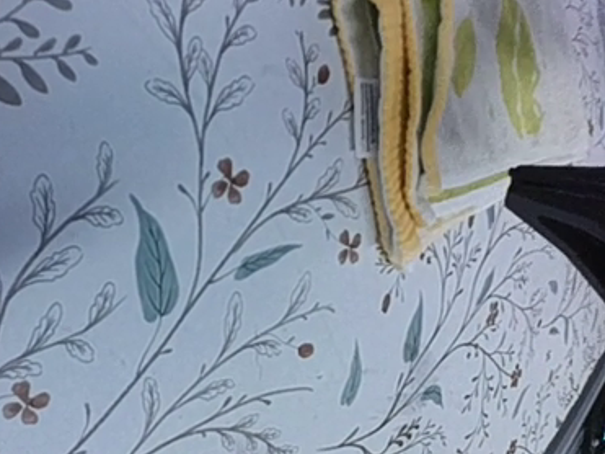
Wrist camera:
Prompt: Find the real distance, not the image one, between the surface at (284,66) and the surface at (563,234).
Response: 12.1 cm.

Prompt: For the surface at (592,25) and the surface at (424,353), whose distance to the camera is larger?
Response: The surface at (592,25).

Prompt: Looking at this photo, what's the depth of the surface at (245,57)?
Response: 16.8 cm.

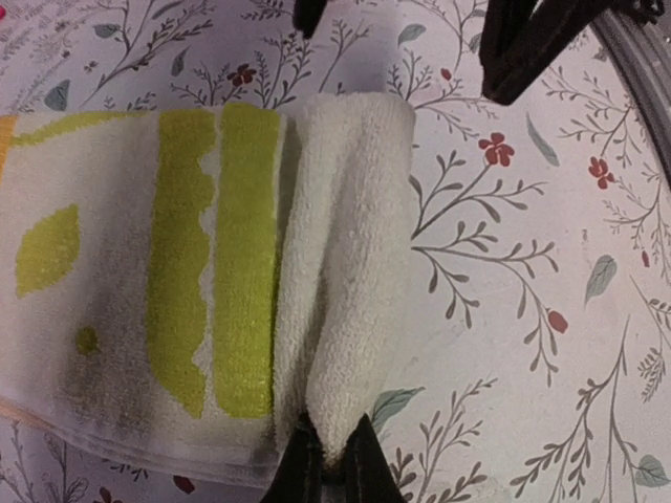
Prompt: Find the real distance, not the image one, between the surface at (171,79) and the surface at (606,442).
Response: 25.8 cm.

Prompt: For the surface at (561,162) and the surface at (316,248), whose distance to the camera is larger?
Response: The surface at (561,162).

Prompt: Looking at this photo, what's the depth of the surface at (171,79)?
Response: 15.3 cm.

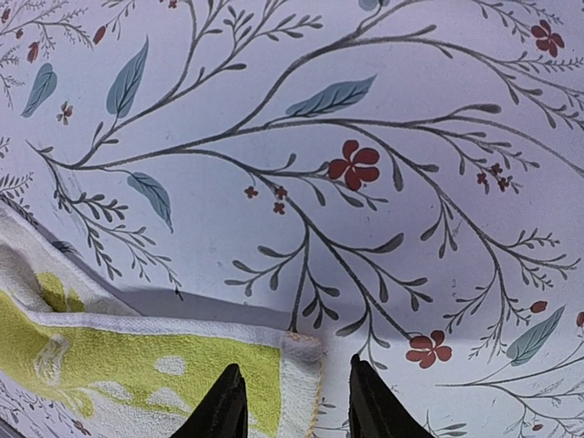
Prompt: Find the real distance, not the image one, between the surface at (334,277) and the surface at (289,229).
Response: 2.2 cm.

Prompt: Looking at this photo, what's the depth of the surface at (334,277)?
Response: 10.4 cm.

